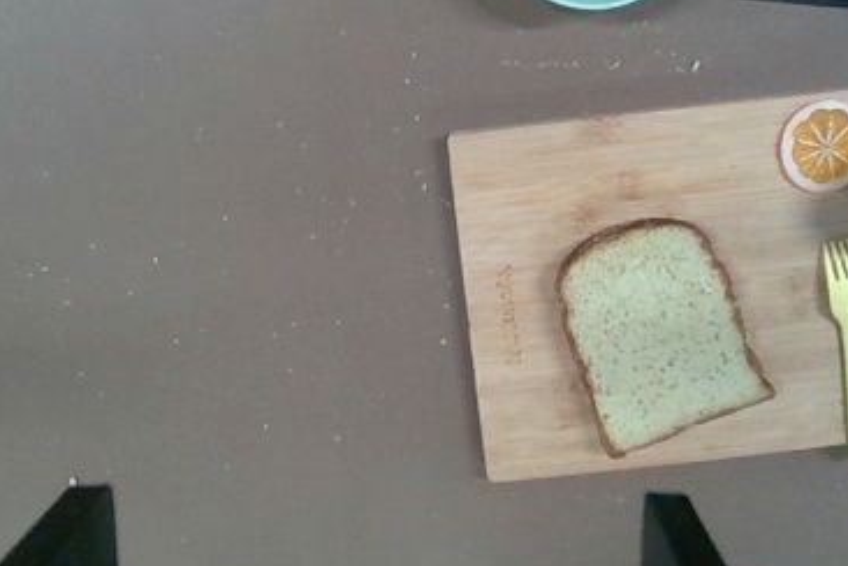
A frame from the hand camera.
Input: Quick one: lateral offset from the jaws to the wooden board @ (x=536, y=184)? Roughly is fine. Tell me briefly.
Output: Maybe 3 inches right.
Input: Given the wrist camera frame, should the end effector be moved up or down to point directly at the wooden board @ (x=536, y=184)? Answer in a sentence.
Output: The gripper should go up.
